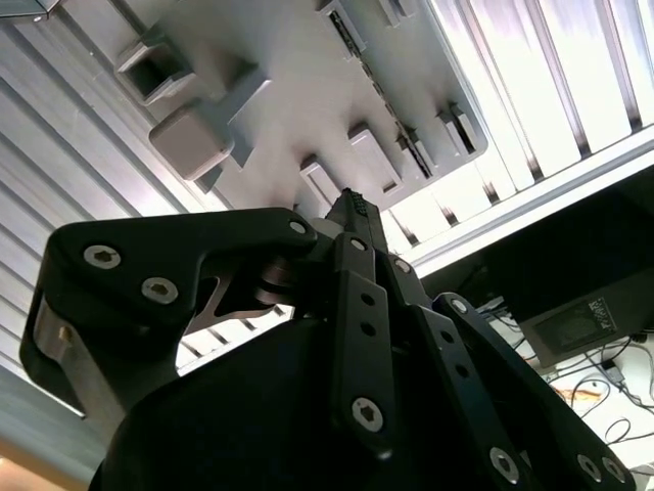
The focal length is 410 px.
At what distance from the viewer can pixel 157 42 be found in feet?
0.881

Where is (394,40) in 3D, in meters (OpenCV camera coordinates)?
(0.049, -0.142, 0.283)

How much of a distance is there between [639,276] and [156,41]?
1.116 metres

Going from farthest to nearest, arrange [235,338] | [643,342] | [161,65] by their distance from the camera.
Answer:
[643,342], [235,338], [161,65]

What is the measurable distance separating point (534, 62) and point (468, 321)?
264mm

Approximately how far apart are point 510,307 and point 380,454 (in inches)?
45.41

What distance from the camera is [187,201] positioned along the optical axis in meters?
0.362

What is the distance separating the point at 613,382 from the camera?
142.2 cm

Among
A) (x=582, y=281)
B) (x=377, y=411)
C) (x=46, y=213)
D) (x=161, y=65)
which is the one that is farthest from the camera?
(x=582, y=281)

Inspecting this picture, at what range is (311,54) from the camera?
0.289 meters

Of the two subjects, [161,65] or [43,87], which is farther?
[43,87]

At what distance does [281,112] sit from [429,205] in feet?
0.494

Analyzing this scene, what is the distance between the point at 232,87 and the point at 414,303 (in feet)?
0.829

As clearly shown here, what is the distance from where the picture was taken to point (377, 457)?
2.48 inches

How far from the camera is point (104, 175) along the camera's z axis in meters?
0.349

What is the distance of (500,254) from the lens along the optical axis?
1262 mm

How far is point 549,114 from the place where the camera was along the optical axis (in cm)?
31.4

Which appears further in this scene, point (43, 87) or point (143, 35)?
point (43, 87)

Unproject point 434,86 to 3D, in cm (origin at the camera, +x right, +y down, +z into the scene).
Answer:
(8.1, -11.6, 30.0)

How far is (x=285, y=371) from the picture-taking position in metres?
0.076

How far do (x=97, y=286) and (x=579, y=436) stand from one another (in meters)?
0.102

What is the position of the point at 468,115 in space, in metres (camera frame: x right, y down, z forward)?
(0.110, -0.098, 0.310)

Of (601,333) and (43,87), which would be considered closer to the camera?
(43,87)
